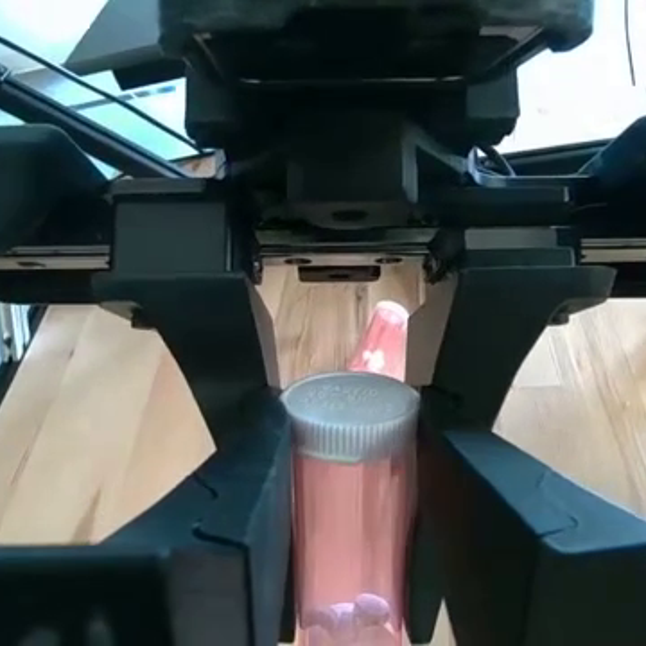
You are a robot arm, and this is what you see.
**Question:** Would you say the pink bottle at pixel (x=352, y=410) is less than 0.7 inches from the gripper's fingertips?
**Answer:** Yes.

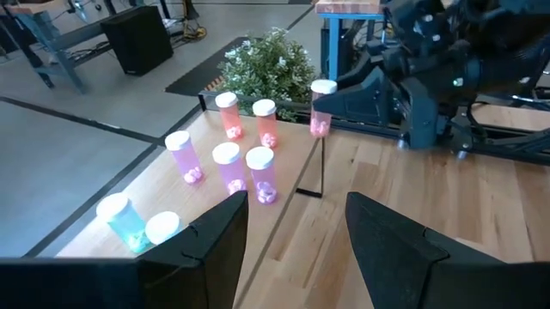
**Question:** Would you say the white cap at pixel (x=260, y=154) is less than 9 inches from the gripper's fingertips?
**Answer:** Yes.

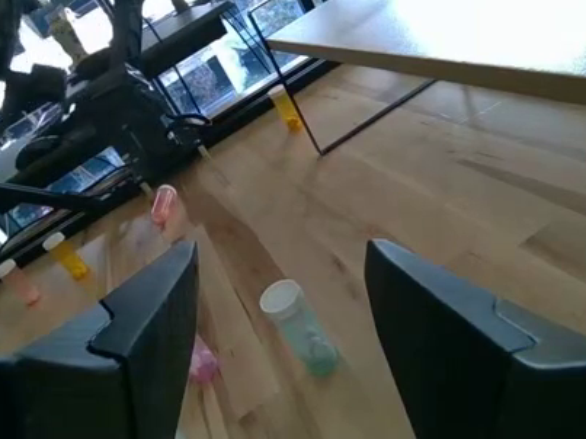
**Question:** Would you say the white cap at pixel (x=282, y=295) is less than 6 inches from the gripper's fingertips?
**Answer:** No.

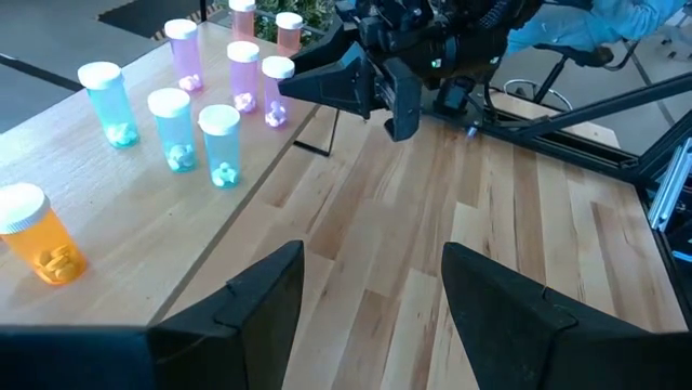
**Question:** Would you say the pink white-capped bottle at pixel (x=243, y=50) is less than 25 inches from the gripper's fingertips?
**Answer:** Yes.

